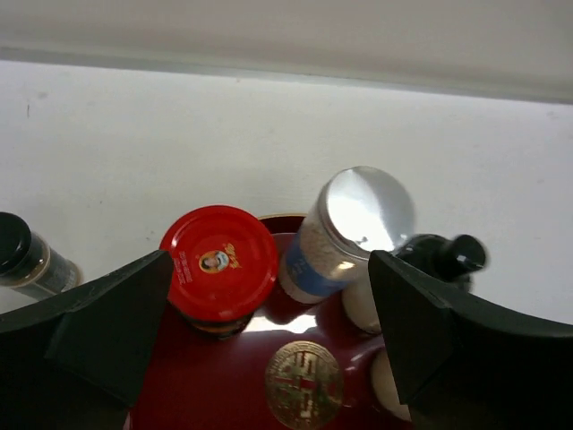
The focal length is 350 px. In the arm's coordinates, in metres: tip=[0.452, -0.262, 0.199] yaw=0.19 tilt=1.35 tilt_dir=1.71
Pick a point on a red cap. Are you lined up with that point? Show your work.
Red cap: pixel (221, 250)
Where the gripper would land if lowered straight down: (253, 287)
Error right in the picture ≈ -0.019 m
Error up in the picture ≈ 0.019 m
Picture right, in the arm's axes = (cos(yaw), sin(yaw)) = (cos(0.19), sin(0.19)) = (0.982, 0.189)
Picture up, in the arm's axes = (-sin(yaw), cos(yaw)) = (-0.189, 0.982)
Move = error right × picture right + error up × picture up = -0.019 × (0.982, 0.189) + 0.019 × (-0.189, 0.982) = (-0.022, 0.015) m
Target = tip + move = (0.452, -0.262) + (-0.022, 0.015) = (0.430, -0.247) m
Distance to move = √((-0.022)² + 0.015²) = 0.027 m
Lined up (within 0.02 m)? 0.027 ≥ 0.02, so no
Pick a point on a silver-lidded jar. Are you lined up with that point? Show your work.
Silver-lidded jar: pixel (361, 214)
Where the gripper would land if lowered straight down: (253, 287)
Error right in the picture ≈ 0.059 m
Error up in the picture ≈ 0.041 m
Picture right, in the arm's axes = (cos(yaw), sin(yaw)) = (cos(0.19), sin(0.19)) = (0.982, 0.189)
Picture up, in the arm's axes = (-sin(yaw), cos(yaw)) = (-0.189, 0.982)
Move = error right × picture right + error up × picture up = 0.059 × (0.982, 0.189) + 0.041 × (-0.189, 0.982) = (0.050, 0.051) m
Target = tip + move = (0.452, -0.262) + (0.050, 0.051) = (0.502, -0.211) m
Distance to move = √(0.050² + 0.051²) = 0.071 m
Lined up (within 0.02 m)? 0.071 ≥ 0.02, so no
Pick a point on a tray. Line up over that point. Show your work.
Tray: pixel (206, 382)
Where the gripper would land if lowered straight down: (253, 287)
Error right in the picture ≈ -0.017 m
Error up in the picture ≈ -0.044 m
Picture right, in the arm's axes = (cos(yaw), sin(yaw)) = (cos(0.19), sin(0.19)) = (0.982, 0.189)
Picture up, in the arm's axes = (-sin(yaw), cos(yaw)) = (-0.189, 0.982)
Move = error right × picture right + error up × picture up = -0.017 × (0.982, 0.189) + (-0.044) × (-0.189, 0.982) = (-0.008, -0.046) m
Target = tip + move = (0.452, -0.262) + (-0.008, -0.046) = (0.444, -0.308) m
Distance to move = √((-0.008)² + (-0.046)²) = 0.047 m
Lined up before moving (within 0.02 m)? 0.047 ≥ 0.02, so no
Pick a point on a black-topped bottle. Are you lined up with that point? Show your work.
Black-topped bottle: pixel (34, 270)
Where the gripper would land if lowered straight down: (253, 287)
Error right in the picture ≈ -0.137 m
Error up in the picture ≈ 0.020 m
Picture right, in the arm's axes = (cos(yaw), sin(yaw)) = (cos(0.19), sin(0.19)) = (0.982, 0.189)
Picture up, in the arm's axes = (-sin(yaw), cos(yaw)) = (-0.189, 0.982)
Move = error right × picture right + error up × picture up = -0.137 × (0.982, 0.189) + 0.020 × (-0.189, 0.982) = (-0.138, -0.006) m
Target = tip + move = (0.452, -0.262) + (-0.138, -0.006) = (0.314, -0.268) m
Distance to move = √((-0.138)² + (-0.006)²) = 0.138 m
Lined up (within 0.02 m)? 0.138 ≥ 0.02, so no
